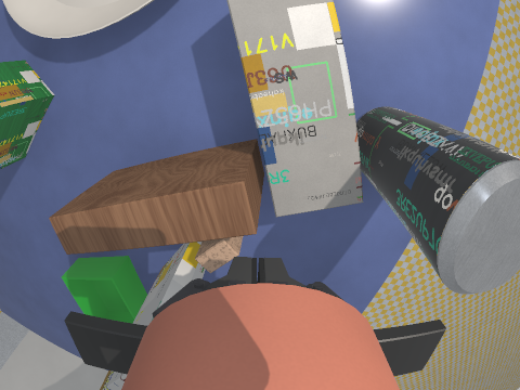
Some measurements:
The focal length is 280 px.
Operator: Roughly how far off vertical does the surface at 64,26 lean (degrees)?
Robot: Around 44°.
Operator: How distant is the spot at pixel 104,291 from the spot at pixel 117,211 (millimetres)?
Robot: Around 201 mm.
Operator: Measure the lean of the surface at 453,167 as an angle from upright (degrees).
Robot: Around 0°.
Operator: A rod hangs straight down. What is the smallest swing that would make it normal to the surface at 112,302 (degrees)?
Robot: Around 1°.
